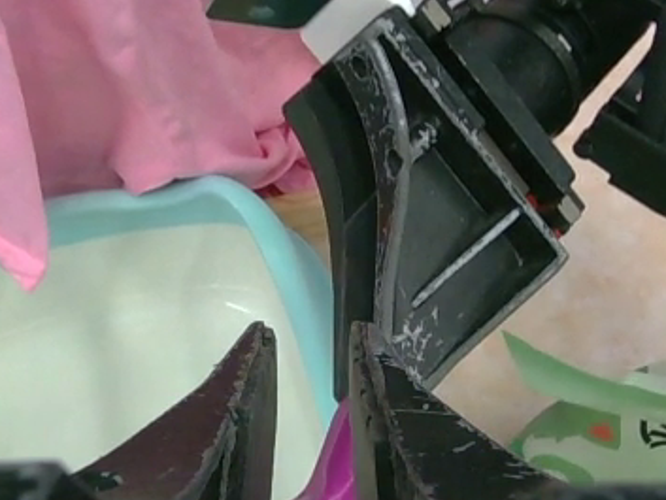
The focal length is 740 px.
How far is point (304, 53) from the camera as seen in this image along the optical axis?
2.010 feet

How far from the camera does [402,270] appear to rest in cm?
23.6

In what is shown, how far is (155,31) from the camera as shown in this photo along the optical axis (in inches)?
14.59

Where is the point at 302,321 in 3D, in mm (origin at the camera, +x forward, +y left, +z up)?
(401, 17, -39)

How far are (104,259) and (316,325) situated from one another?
0.640 ft

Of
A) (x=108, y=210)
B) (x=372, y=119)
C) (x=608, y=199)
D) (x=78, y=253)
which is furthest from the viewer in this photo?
(x=608, y=199)

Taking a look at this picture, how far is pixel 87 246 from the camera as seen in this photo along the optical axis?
0.500 m

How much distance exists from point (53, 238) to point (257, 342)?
0.383 m

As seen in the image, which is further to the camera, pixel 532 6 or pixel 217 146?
pixel 217 146

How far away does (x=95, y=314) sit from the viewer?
0.558 metres

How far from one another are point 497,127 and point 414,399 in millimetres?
162

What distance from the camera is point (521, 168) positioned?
0.251 meters

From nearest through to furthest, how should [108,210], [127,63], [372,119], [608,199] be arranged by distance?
[372,119] → [127,63] → [108,210] → [608,199]

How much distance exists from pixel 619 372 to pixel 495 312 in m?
0.359

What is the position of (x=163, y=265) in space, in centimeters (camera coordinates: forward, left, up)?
(53.3, 12.4, -1.1)

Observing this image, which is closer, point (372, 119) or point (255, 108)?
point (372, 119)

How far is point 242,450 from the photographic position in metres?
0.086

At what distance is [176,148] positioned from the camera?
1.345ft

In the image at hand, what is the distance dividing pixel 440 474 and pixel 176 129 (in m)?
0.353

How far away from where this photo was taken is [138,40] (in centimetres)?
35.5

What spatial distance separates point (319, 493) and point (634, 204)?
497mm

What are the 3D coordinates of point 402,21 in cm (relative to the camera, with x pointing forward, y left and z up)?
(23.4, -2.2, 7.3)

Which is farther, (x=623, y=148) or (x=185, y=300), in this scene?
(x=185, y=300)
